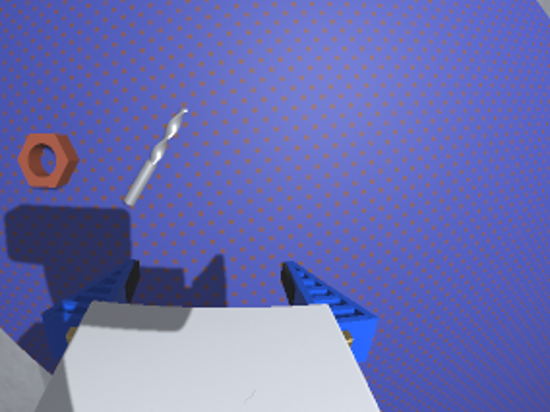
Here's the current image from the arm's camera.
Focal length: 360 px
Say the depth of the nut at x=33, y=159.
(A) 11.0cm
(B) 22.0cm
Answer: B
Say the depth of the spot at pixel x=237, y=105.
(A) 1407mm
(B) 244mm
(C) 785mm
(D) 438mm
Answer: B
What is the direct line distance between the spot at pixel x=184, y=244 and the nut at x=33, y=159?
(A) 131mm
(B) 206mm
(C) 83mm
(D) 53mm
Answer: A
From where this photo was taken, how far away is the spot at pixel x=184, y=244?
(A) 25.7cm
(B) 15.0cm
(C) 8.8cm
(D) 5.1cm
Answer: A
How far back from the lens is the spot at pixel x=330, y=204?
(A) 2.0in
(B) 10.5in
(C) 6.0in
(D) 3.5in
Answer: B
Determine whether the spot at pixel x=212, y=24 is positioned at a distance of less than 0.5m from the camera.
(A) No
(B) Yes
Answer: B
